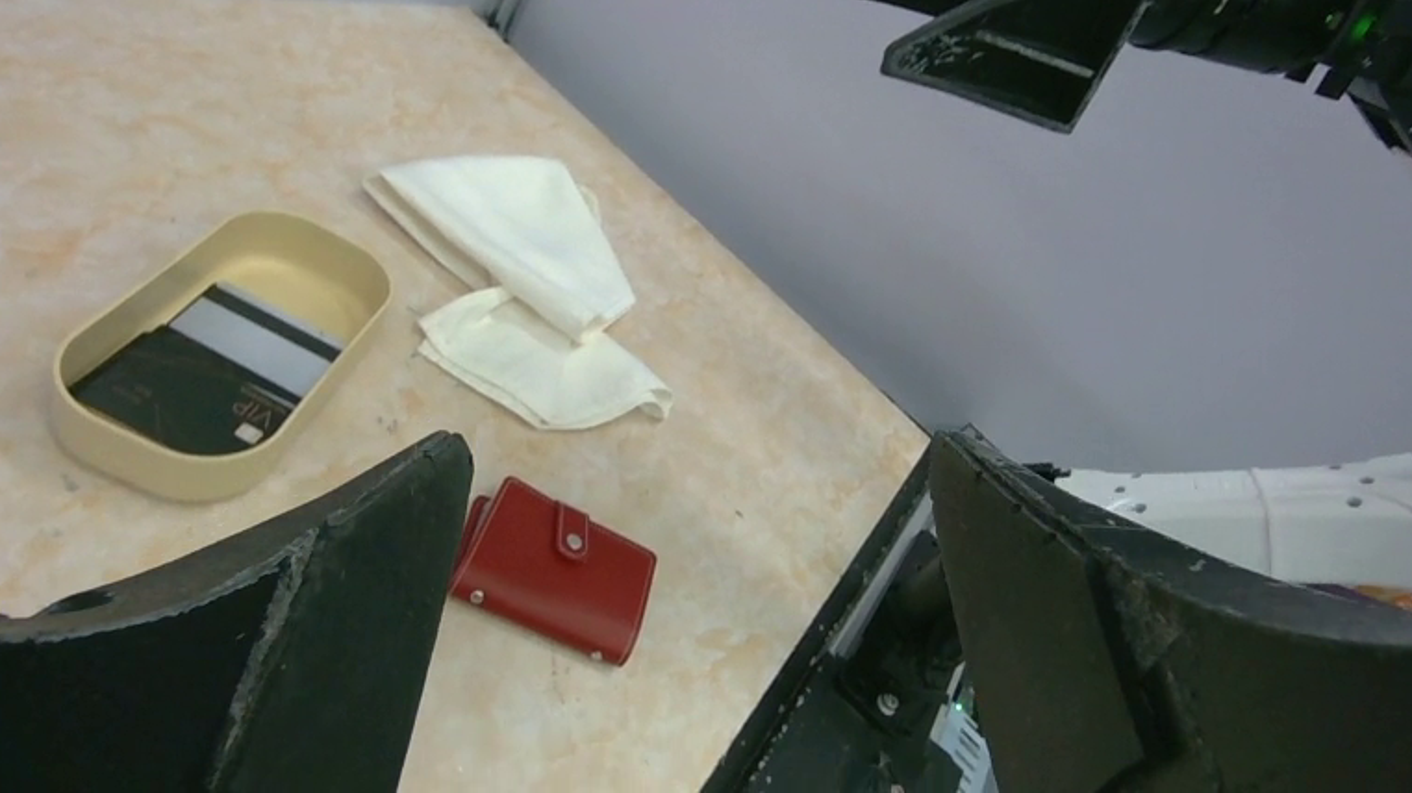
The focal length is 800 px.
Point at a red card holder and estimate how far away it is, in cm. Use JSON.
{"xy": [549, 571], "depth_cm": 43.8}
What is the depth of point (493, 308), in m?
0.57
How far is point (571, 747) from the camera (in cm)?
39.9
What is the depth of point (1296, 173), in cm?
63.7
